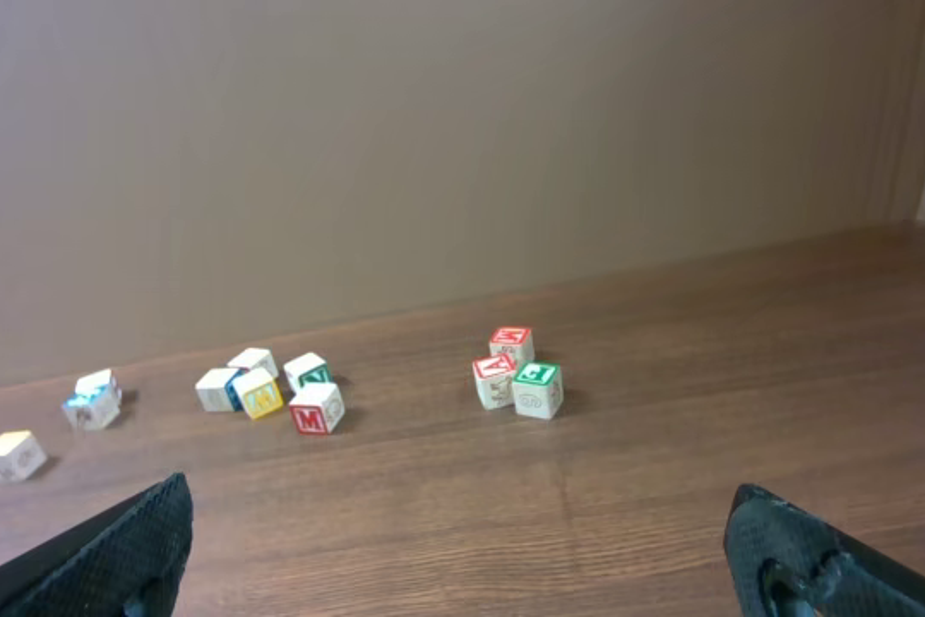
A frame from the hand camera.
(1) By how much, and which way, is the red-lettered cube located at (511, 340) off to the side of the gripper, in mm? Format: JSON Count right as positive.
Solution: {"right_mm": 43}
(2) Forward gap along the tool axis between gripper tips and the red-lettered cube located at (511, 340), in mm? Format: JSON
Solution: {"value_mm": 353}
